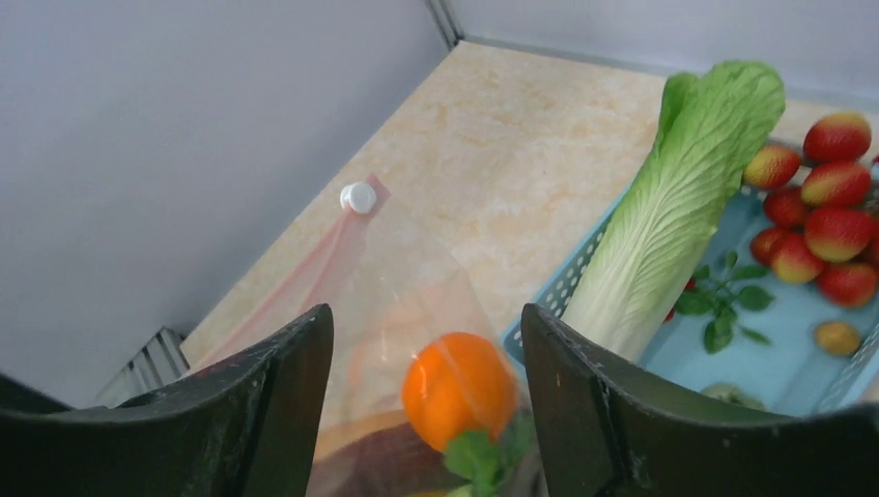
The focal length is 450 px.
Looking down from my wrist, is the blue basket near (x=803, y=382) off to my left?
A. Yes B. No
B
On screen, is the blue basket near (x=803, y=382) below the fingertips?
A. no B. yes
B
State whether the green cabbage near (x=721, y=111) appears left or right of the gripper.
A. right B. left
A
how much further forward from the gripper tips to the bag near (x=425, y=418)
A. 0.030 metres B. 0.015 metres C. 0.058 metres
B
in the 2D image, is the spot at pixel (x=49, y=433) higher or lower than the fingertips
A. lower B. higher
A
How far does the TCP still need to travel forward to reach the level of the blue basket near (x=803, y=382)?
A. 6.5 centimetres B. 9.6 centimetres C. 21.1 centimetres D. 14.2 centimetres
A
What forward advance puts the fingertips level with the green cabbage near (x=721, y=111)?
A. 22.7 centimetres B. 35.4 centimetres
A
